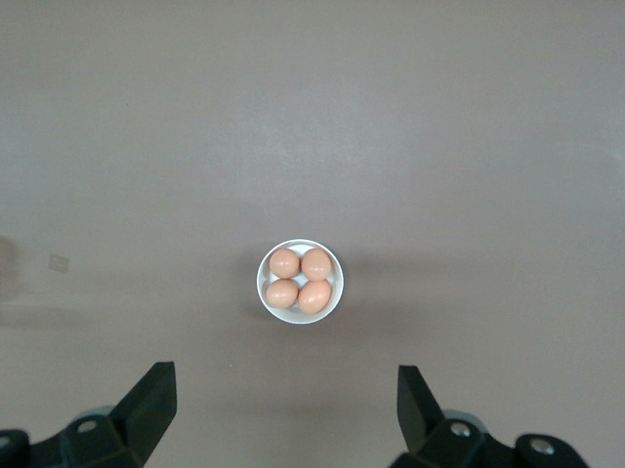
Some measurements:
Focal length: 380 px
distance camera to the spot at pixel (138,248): 56.7 centimetres
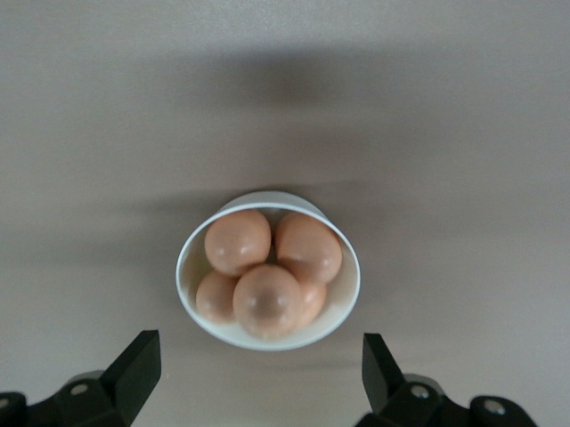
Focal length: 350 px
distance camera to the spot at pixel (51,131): 22.2 centimetres
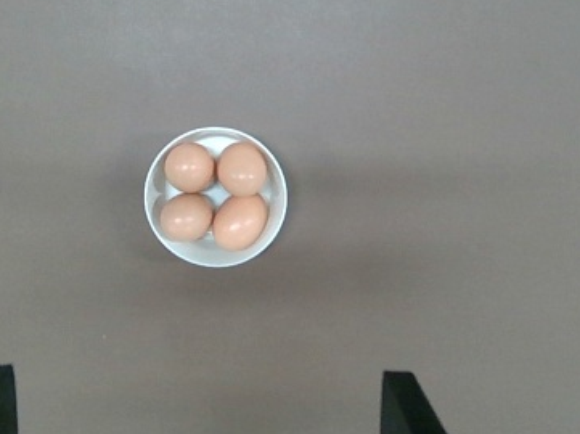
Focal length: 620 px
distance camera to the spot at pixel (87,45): 52.5 centimetres
